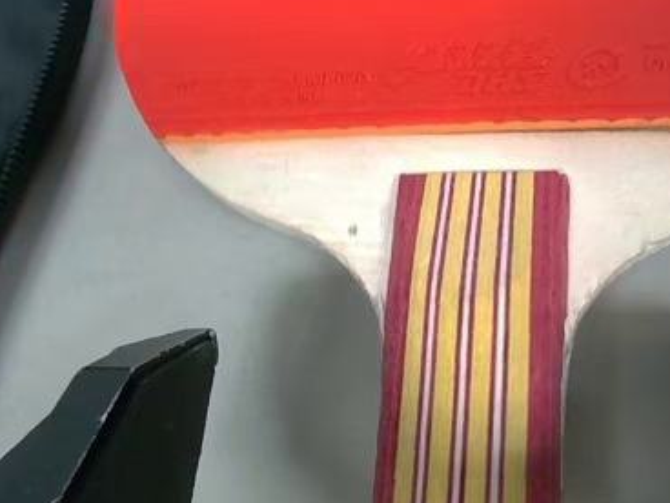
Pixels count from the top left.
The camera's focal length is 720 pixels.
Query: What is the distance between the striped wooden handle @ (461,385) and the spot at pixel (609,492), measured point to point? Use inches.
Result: 1.0 in
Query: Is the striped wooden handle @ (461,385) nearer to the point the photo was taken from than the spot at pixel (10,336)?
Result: Yes
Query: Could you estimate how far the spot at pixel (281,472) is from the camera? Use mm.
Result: 109 mm
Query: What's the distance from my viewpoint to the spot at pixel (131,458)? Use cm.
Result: 7.2 cm
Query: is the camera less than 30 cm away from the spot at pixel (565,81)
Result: Yes
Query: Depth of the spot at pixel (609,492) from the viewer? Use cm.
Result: 9.3 cm
